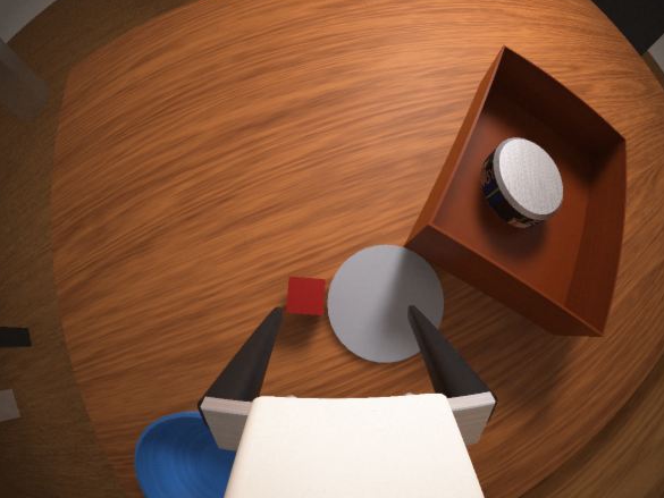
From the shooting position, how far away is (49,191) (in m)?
1.078

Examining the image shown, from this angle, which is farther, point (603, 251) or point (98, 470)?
point (98, 470)

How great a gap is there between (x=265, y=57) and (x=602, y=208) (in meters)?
0.418

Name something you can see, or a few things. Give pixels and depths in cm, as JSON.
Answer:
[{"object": "coaster", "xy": [383, 302], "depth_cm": 23.7}, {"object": "can", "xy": [521, 183], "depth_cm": 22.4}, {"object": "bowl", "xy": [182, 466], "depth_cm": 19.9}, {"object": "bin", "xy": [551, 247], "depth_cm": 24.8}, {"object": "block", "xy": [305, 295], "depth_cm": 21.6}]

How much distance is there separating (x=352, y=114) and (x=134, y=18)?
2326 millimetres

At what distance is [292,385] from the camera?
0.745ft

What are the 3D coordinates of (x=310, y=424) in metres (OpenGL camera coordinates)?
(-0.006, -0.043, -0.064)

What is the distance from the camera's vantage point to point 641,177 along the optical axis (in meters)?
0.275

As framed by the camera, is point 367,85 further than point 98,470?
No

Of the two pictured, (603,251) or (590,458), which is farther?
(590,458)

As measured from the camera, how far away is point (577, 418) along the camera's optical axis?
213 millimetres

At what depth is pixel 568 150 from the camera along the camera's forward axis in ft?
0.897

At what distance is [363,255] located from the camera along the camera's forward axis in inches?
9.65

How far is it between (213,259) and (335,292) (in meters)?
0.109

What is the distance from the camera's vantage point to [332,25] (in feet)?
1.015

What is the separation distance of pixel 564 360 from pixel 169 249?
40.4 centimetres

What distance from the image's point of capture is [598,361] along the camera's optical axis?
225 millimetres

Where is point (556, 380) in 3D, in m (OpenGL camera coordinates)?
(0.226, -0.135, -0.223)
